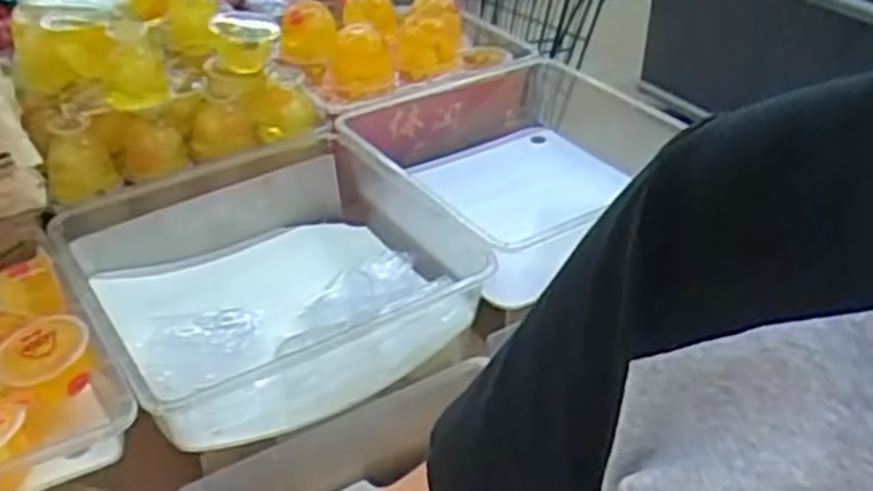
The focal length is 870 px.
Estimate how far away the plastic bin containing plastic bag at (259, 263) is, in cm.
78.0
